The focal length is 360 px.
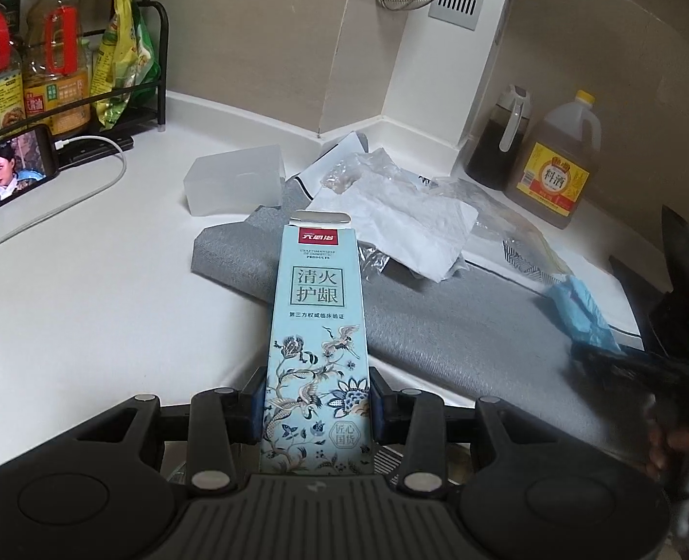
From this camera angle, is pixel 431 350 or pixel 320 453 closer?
pixel 320 453

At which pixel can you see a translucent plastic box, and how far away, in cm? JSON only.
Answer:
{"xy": [237, 184], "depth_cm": 33.5}

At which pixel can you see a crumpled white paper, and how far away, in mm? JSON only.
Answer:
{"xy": [407, 225], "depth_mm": 334}

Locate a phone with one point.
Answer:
(0,177)

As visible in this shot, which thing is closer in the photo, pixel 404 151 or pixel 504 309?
pixel 504 309

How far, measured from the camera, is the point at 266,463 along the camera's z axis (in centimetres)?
10.7

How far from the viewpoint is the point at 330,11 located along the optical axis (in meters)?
0.341

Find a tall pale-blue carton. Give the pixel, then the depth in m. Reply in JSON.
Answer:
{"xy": [317, 303], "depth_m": 0.151}

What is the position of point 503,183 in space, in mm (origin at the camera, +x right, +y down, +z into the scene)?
(304, -183, 624)

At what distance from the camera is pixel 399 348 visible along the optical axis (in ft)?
0.828

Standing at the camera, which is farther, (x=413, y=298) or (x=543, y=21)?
(x=543, y=21)

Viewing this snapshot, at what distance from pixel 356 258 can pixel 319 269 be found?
0.065ft

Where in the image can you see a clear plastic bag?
[363, 165]

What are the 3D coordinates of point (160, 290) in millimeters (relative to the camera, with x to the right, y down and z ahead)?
(-148, 8, 264)

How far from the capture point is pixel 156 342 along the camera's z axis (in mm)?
228

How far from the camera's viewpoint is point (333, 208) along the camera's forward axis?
36.0cm

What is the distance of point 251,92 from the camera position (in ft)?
1.458

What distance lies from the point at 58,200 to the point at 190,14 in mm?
337

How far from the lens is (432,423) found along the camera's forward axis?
8.4 centimetres

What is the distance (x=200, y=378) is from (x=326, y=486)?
18.5 cm

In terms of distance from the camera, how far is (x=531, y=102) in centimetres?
58.2

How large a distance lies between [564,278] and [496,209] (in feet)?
0.429
